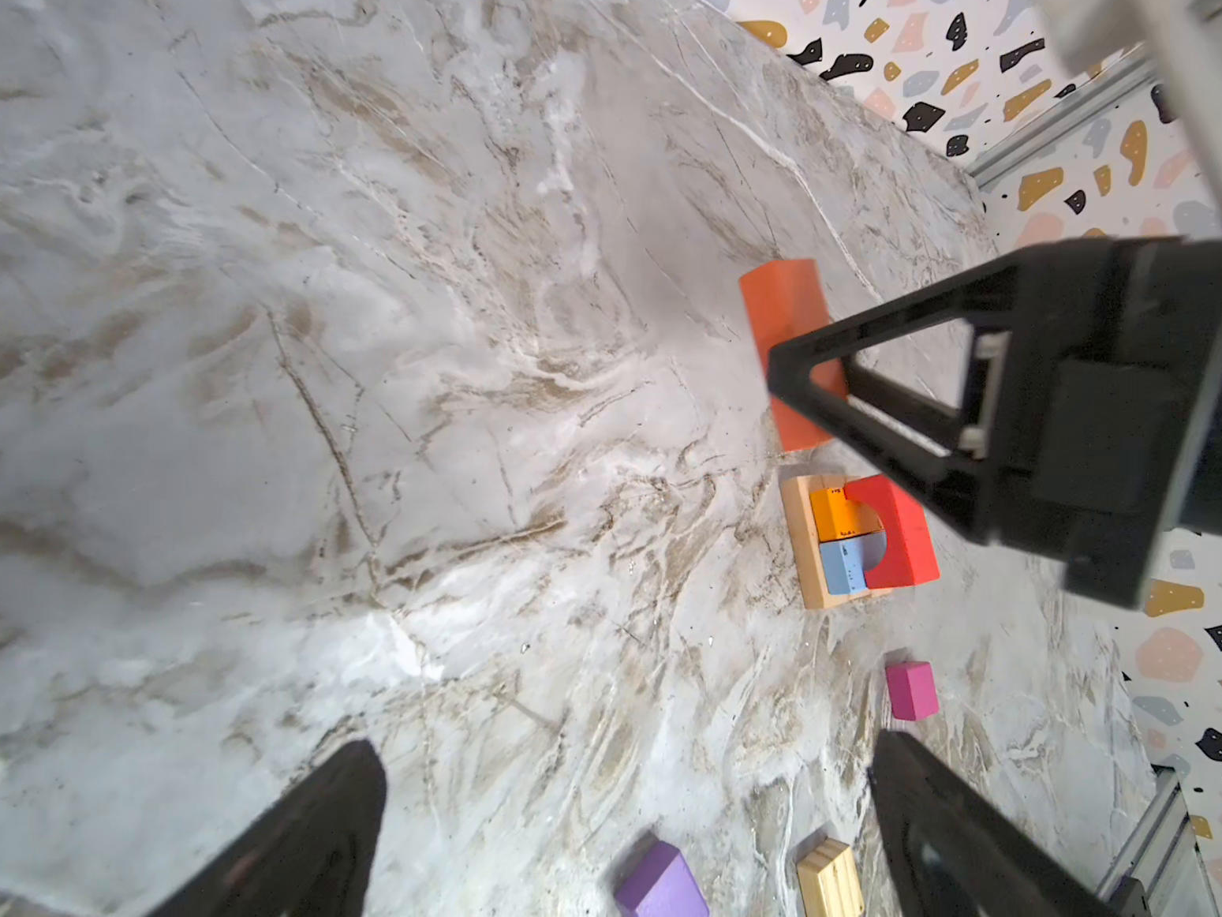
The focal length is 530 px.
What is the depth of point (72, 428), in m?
0.162
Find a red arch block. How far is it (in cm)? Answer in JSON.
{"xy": [898, 534], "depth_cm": 29.8}
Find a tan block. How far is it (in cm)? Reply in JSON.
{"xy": [830, 876], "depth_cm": 27.2}
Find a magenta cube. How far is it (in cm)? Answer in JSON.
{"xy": [911, 690], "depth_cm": 34.4}
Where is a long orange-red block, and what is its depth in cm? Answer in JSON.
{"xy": [782, 315], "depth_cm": 18.3}
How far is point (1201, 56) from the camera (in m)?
0.105
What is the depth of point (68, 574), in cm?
15.5
